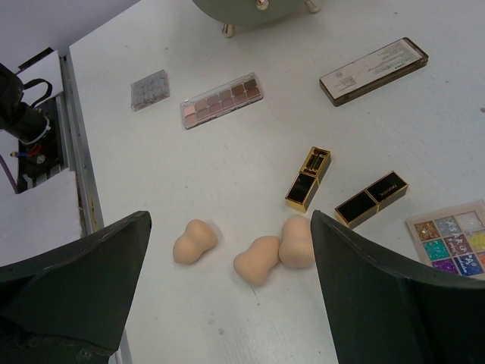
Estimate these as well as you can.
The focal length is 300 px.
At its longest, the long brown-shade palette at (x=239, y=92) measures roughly 0.13 m.
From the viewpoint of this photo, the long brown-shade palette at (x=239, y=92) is 0.46 m away.
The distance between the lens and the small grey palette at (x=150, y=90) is 0.53 m.
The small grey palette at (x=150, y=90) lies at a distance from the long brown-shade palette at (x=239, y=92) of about 0.18 m.
